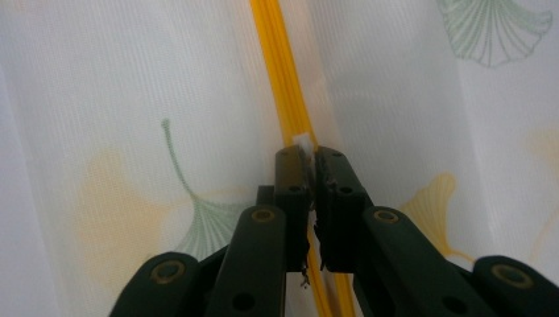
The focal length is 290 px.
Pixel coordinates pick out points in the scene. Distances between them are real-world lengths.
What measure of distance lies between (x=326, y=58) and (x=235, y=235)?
82mm

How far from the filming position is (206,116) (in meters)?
0.109

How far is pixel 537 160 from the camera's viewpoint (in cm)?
12.5

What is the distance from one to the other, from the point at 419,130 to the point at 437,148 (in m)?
0.011

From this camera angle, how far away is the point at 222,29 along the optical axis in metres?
0.109

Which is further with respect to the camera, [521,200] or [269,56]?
[521,200]

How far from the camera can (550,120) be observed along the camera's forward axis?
12.5 centimetres

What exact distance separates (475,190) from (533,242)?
1.43 inches

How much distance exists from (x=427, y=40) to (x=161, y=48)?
0.348 ft

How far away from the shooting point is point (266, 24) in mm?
93

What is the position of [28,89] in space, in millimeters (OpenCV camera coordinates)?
(-88, -24, 100)

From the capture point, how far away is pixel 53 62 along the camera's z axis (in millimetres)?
101

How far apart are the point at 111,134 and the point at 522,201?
0.171 meters

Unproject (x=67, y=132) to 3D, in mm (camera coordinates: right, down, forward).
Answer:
(-75, -9, 102)

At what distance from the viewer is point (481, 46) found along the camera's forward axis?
12.1 centimetres

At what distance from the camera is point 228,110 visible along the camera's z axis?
0.110 m

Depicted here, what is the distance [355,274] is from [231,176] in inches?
2.22

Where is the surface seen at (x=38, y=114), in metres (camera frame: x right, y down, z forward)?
(-0.085, -0.016, 0.100)

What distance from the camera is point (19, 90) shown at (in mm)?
100
